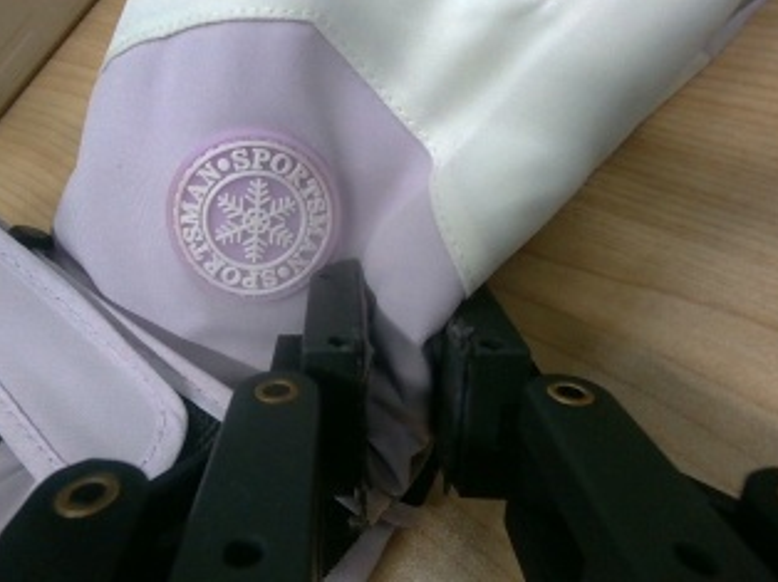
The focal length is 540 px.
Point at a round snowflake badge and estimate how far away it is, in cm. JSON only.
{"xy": [253, 204], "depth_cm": 9.2}
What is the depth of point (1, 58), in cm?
24.1
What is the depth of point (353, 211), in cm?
9.6
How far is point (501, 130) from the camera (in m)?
0.090
